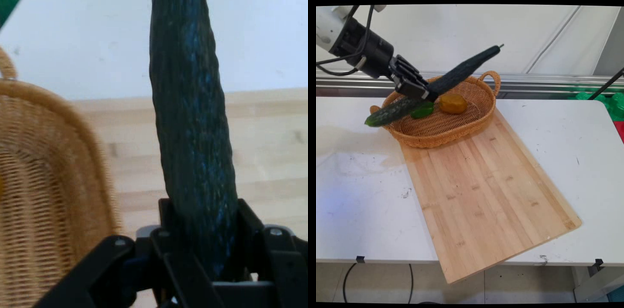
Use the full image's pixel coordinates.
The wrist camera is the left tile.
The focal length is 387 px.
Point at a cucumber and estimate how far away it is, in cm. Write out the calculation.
Position in the image: (193, 128)
Endpoints: (159, 142), (228, 132)
Size in pixels = sqrt((228 - 159)**2 + (142 - 132)**2) = 70 px
Physical size ~ 2.8 cm
Distance = focal length * physical size / size in pixels = 387 * 2.8 / 70 = 15.5 cm
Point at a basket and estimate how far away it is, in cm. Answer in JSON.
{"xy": [23, 212], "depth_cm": 42.5}
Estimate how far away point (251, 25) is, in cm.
60.6
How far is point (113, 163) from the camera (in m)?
0.47
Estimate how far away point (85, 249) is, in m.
0.40
